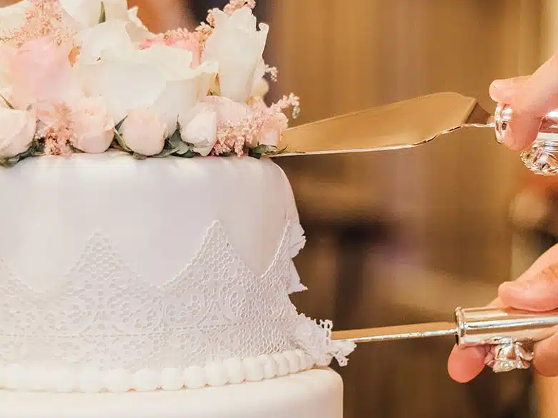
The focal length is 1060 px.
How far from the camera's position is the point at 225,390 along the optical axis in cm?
136

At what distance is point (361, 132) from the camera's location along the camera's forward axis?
5.13 feet

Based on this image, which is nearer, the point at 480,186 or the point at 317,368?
the point at 317,368

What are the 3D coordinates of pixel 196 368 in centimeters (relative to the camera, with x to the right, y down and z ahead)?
(-11, 20, 135)

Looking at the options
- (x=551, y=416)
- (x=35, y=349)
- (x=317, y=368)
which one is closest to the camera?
(x=35, y=349)

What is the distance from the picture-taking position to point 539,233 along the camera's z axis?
4.12 metres

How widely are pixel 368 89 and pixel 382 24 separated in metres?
0.27

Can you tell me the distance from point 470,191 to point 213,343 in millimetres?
2899

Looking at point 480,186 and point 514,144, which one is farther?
point 480,186

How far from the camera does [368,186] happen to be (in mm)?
4096

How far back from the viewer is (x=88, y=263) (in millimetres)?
1317

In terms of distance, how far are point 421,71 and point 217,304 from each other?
2.88 m

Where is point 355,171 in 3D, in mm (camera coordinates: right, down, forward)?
(289, -144, 4072)

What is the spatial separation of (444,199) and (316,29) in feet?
2.69

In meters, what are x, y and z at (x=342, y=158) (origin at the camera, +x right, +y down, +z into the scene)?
(0.24, -0.19, 4.07)

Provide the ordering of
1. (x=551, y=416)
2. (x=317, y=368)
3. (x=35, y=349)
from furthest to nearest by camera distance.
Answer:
(x=551, y=416)
(x=317, y=368)
(x=35, y=349)

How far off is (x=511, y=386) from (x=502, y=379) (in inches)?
1.6

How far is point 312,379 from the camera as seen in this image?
146cm

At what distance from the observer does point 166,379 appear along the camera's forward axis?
1.33 metres

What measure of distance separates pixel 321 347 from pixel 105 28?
55 centimetres

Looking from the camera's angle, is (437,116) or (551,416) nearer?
(437,116)

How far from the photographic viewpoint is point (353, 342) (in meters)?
1.55

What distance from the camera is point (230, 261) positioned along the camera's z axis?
1401mm
